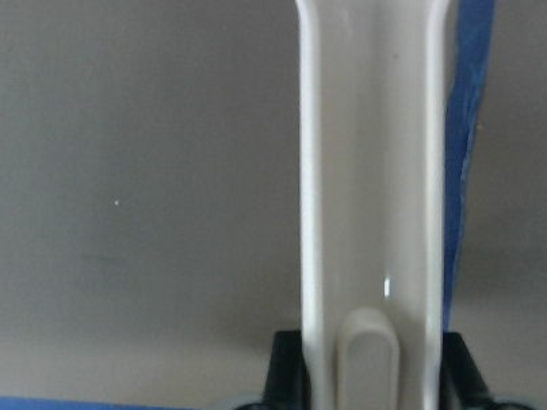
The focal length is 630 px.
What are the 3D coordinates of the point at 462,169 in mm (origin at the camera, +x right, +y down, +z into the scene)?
(60, -11, 195)

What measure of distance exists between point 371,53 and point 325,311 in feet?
0.213

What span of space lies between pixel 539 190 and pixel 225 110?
0.102 metres

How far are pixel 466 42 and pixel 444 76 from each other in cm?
1.2

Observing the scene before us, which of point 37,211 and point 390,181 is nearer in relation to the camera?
point 390,181

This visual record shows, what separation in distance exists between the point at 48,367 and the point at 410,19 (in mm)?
160

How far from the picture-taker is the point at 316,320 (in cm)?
14.7

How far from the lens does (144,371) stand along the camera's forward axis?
21.1 cm

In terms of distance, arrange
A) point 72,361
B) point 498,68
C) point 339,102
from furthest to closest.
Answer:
point 72,361 → point 498,68 → point 339,102

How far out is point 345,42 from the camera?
0.156 meters

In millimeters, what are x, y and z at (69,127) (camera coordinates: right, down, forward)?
(-64, -24, 205)

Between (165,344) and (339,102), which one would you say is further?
(165,344)

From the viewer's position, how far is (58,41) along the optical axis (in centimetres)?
20.2

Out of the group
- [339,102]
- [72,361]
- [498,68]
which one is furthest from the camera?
[72,361]

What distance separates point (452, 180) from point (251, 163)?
64 mm

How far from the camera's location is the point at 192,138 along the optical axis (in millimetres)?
202

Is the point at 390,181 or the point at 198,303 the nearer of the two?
the point at 390,181

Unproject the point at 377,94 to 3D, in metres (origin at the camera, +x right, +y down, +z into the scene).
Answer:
(0.026, -0.028, 0.158)

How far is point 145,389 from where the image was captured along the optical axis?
21.1 cm

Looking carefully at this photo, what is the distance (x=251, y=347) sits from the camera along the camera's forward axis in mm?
207

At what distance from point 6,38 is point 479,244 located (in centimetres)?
16.2

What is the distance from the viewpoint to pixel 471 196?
7.69 inches

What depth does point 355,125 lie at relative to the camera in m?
0.159
